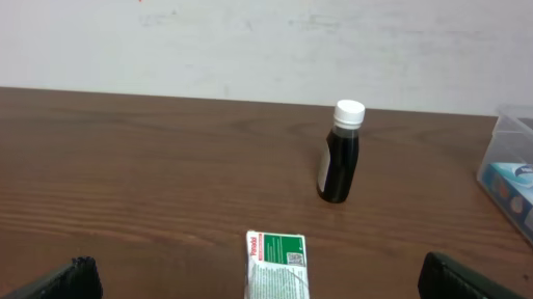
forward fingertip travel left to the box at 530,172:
258 mm
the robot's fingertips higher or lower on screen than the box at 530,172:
Lower
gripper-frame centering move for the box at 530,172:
Right by 314 mm; down by 114 mm
